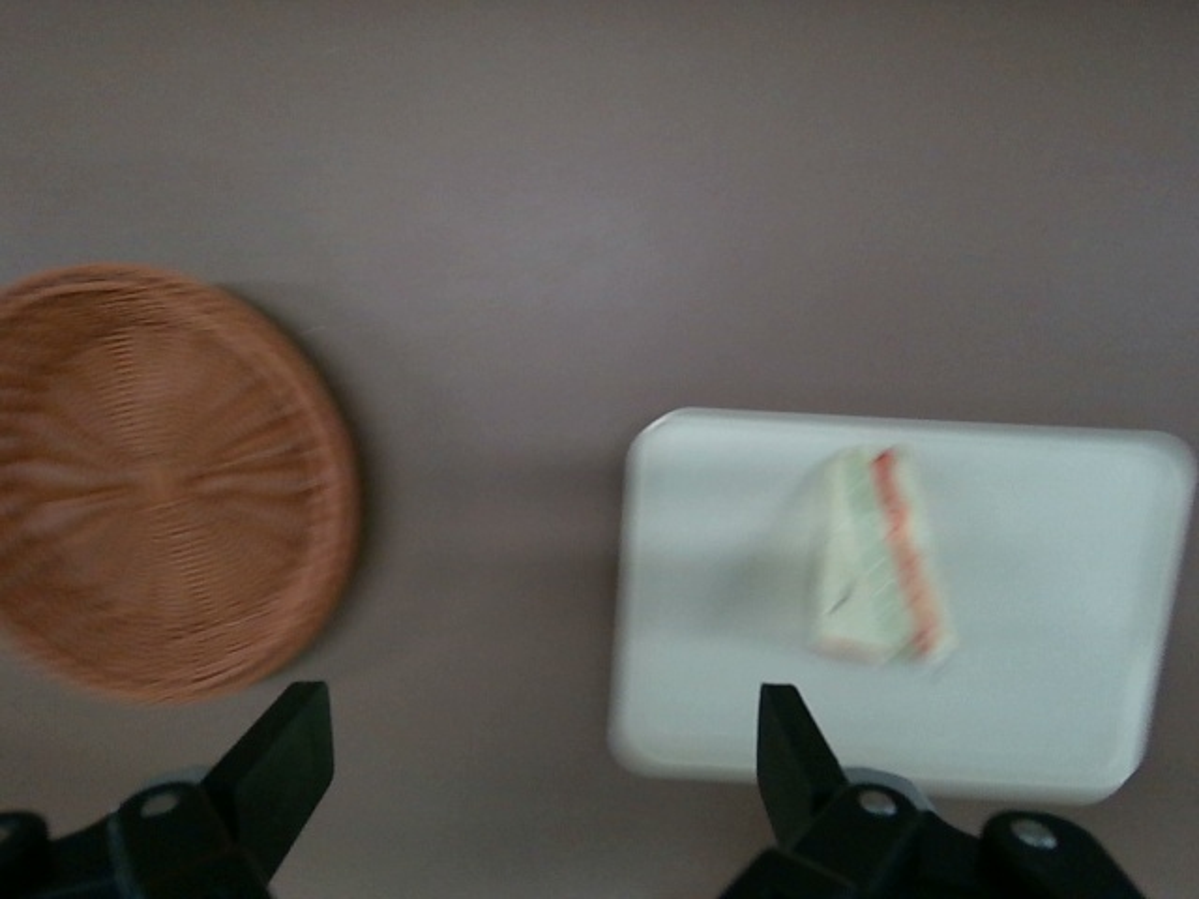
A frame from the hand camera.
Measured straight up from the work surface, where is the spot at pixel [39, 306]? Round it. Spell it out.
Five centimetres
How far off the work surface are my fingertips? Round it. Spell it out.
Thirty-five centimetres
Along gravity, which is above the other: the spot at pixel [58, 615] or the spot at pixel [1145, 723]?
The spot at pixel [58, 615]
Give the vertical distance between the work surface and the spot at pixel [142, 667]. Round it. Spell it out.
Three centimetres
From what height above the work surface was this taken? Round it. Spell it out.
Fifty centimetres
